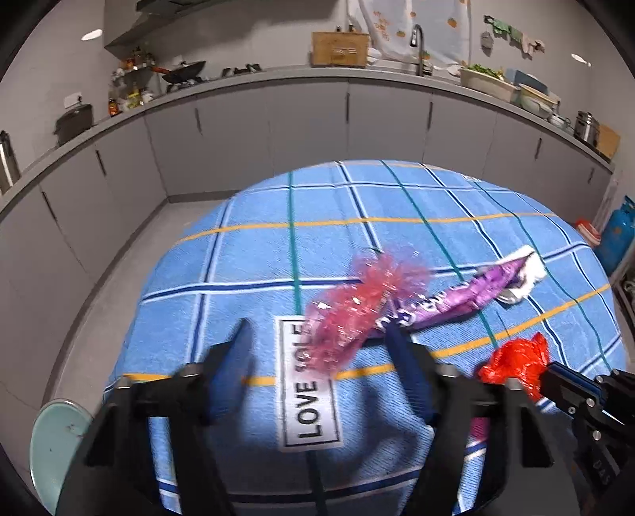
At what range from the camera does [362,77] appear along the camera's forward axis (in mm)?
933

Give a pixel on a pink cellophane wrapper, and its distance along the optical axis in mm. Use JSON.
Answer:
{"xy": [357, 301], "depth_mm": 129}

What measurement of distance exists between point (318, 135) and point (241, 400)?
128.4 cm

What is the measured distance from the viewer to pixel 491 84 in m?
0.857

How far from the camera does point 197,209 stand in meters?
1.455

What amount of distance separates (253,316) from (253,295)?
21mm

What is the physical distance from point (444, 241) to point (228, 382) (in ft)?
0.814

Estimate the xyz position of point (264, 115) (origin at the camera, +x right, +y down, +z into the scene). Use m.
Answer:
(-0.280, -0.763, 1.105)

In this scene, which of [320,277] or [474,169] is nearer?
[320,277]

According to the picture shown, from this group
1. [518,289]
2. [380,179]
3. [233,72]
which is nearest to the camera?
[518,289]

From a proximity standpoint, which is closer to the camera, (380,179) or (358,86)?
(380,179)

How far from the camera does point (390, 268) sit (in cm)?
16.5

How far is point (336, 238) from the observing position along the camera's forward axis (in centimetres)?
24.1

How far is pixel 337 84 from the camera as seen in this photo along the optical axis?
0.971 metres

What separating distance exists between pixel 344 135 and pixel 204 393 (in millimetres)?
1313

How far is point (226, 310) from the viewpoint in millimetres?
176

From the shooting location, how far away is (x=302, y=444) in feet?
0.364

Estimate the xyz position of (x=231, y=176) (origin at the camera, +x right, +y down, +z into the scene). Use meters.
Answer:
(-0.528, -0.514, 1.381)

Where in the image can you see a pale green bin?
[52,448]
